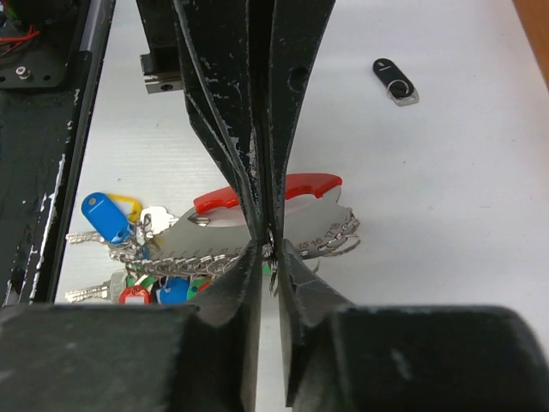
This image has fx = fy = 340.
Would a gripper nudging the red-tagged key at (134, 295) straight to the image's vertical midline push it right or left? Right
If the photo were flipped horizontally, which side would the red-tagged key at (134, 295) be on, left or right? Right
